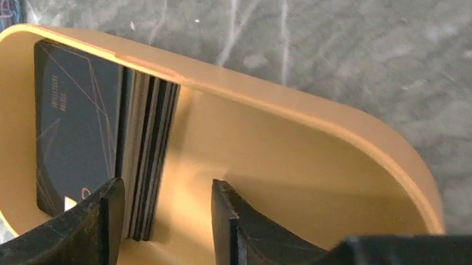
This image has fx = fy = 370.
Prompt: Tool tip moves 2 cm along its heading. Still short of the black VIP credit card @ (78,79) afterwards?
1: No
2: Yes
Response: 2

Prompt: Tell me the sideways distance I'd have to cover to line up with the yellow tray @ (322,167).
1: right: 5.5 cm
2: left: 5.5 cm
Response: 1

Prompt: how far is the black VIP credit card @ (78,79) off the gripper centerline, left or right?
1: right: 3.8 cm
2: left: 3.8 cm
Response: 2

